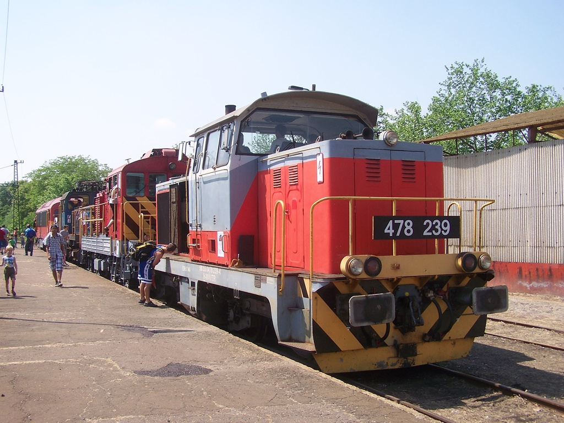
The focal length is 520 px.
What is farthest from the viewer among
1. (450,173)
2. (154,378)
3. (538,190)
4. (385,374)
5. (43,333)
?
(450,173)

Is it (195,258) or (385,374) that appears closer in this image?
(385,374)

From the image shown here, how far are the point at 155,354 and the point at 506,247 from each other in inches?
412

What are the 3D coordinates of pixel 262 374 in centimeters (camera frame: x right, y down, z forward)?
(-21, 172, 553)

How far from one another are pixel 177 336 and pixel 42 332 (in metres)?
2.01

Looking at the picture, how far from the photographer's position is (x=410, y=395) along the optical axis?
548 cm

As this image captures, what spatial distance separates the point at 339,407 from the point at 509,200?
10.7 metres

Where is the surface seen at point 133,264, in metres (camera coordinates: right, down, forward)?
(-3.62, 1.29, 12.72)

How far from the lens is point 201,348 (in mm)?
6656

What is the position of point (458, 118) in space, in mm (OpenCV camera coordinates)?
(10685, -5618, 31719)

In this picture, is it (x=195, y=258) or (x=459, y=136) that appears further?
(x=459, y=136)

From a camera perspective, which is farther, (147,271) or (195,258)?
(147,271)

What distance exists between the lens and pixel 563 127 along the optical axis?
45.1 ft

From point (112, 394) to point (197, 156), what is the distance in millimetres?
4512

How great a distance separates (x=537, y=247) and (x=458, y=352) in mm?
7932

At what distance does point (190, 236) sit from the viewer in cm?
883

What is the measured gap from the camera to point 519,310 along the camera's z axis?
34.9 feet

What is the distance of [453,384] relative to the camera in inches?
232

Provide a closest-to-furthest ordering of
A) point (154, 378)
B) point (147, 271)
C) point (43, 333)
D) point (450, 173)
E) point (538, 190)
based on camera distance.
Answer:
point (154, 378) < point (43, 333) < point (147, 271) < point (538, 190) < point (450, 173)

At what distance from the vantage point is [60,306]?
1025cm

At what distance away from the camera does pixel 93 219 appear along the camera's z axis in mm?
17078

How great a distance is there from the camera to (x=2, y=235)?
75.9ft

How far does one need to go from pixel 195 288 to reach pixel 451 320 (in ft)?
13.8
